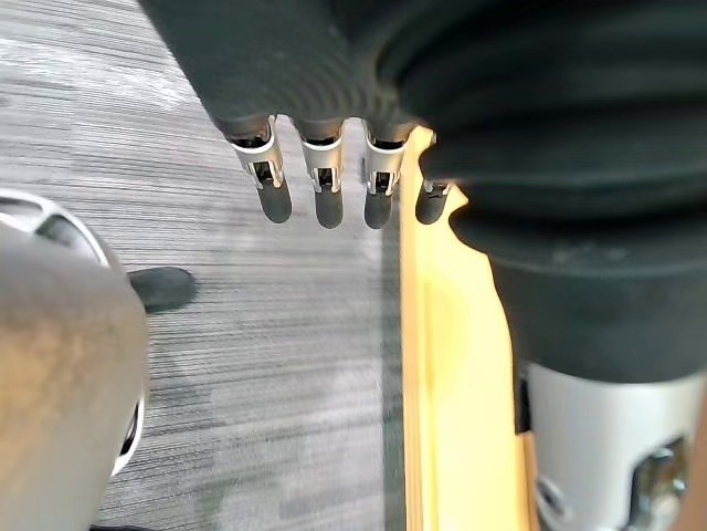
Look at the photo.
depth from camera for pixel (489, 312)
Roughly is fine. Answer: 47 cm
depth from camera for pixel (223, 371)
Roughly is fine. Answer: 54 cm
depth from camera for pixel (495, 337)
Roughly is fine. Answer: 47 cm
depth from camera for pixel (360, 368)
Roughly is fine. Answer: 62 cm
depth from camera for pixel (384, 337)
Roughly is fine. Answer: 64 cm
depth from camera for pixel (540, 436)
Roughly is fine. Answer: 7 cm
pixel (118, 113) further than 30 cm from cam
Return a boolean. Answer: true
